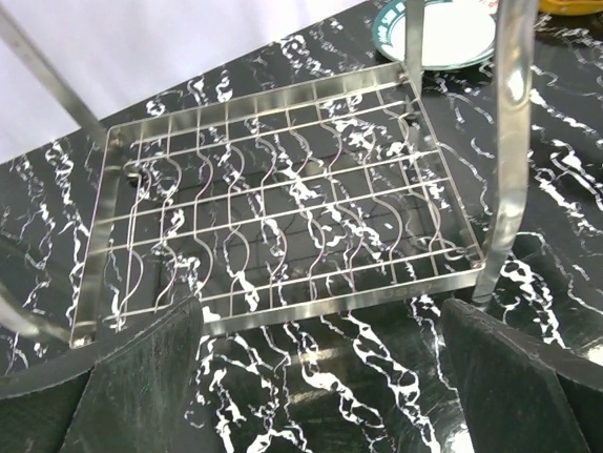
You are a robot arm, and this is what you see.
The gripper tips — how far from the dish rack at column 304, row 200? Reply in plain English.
It's 35.5 centimeters.
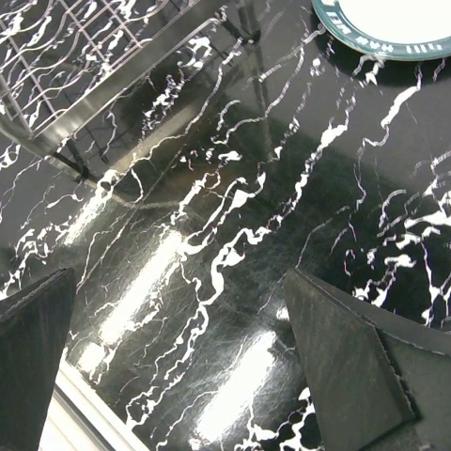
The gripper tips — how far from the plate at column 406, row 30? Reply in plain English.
It's 37.0 centimeters.
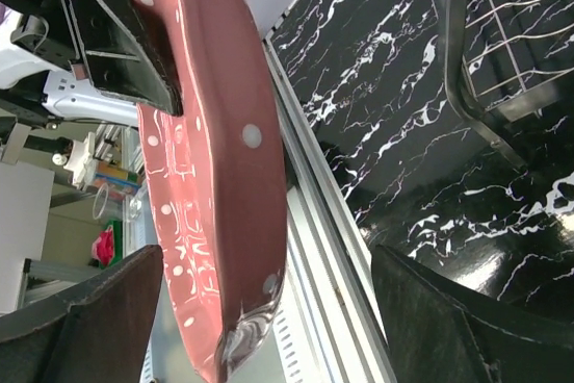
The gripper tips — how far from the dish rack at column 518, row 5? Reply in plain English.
It's 39.7 centimeters.
